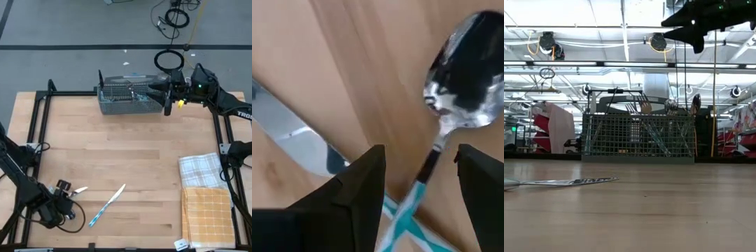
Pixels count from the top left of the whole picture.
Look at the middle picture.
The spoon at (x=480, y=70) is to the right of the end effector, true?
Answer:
yes
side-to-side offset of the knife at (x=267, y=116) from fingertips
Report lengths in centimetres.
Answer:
left 7.2 centimetres
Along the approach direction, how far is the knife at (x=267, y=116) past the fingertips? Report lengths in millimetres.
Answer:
~12 millimetres
